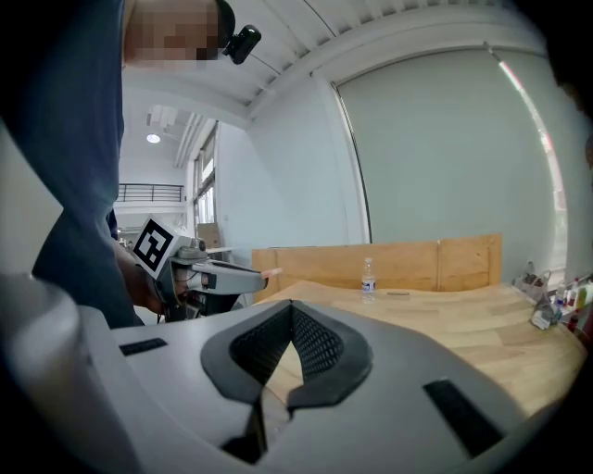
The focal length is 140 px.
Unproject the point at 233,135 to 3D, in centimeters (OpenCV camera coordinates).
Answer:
(-109.0, -171.9, 203.5)

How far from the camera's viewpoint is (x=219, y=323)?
67 millimetres

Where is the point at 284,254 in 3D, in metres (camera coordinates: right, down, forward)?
(-0.104, 0.182, 1.248)

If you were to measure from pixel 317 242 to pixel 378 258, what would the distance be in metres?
0.489

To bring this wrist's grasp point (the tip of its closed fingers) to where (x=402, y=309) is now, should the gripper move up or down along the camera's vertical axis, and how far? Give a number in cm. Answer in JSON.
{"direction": "down", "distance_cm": 28.7}

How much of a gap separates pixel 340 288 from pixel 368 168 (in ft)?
3.034

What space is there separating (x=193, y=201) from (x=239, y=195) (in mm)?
4975

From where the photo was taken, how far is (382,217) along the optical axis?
3.098ft

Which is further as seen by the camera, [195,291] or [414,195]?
[414,195]

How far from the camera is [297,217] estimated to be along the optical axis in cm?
124.6

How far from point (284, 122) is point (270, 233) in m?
1.234

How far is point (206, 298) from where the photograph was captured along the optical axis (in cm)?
17.4

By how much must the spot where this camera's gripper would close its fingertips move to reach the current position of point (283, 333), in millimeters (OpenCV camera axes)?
(-3, 23, -13)

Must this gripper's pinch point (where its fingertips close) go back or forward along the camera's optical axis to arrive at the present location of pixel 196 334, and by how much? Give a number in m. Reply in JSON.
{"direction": "back", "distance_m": 0.054}

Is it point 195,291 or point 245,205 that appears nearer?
point 195,291

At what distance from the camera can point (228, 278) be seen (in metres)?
0.168

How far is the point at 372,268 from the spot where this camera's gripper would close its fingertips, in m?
0.654

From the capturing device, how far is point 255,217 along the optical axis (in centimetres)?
165.8

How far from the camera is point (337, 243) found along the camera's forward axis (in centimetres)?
101.5

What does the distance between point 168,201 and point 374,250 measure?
307.91 inches

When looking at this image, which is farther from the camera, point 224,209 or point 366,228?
point 224,209

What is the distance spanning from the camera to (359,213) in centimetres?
87.7

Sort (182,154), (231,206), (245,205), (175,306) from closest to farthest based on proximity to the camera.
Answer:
(175,306)
(245,205)
(231,206)
(182,154)

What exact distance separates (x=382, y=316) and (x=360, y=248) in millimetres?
436

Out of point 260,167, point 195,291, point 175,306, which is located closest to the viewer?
point 175,306

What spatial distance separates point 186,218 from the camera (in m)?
5.074

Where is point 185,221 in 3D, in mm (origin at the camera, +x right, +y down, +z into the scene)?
(-4809, -533, 5166)
